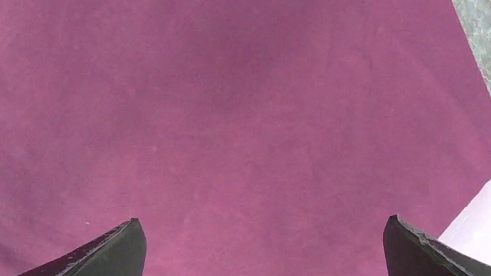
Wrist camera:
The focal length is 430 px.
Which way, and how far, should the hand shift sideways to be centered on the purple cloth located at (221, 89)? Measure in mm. 25 mm left
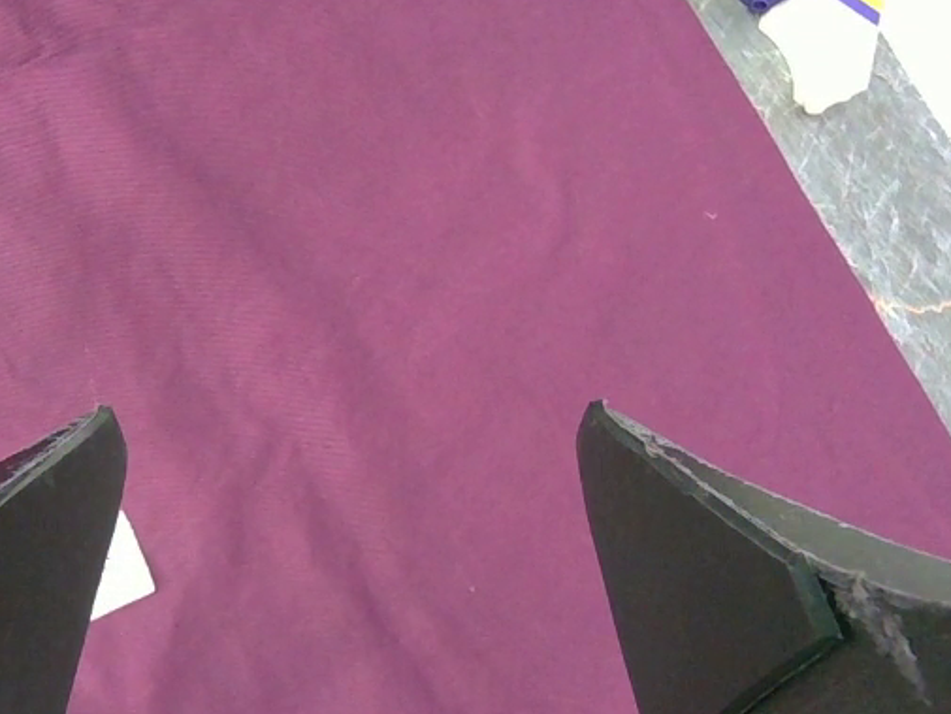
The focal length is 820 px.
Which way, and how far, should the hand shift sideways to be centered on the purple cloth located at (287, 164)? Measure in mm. 27 mm left
